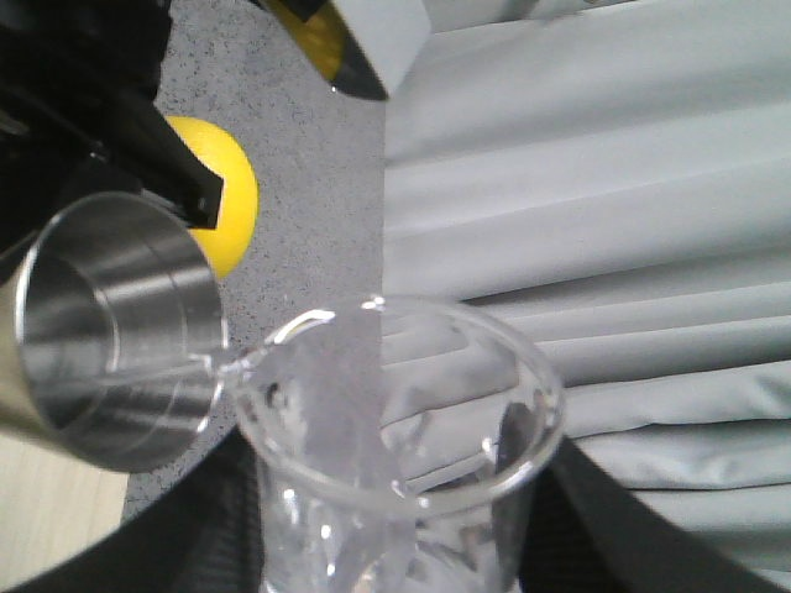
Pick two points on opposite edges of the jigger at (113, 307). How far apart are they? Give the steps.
Physical size ≈ 4.9 cm
Endpoints: (113, 193), (113, 471)
Size in the image = 471 - 193 = 278 px
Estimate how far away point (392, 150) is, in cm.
74.5
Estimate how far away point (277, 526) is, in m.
0.088
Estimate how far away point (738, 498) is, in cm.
47.2
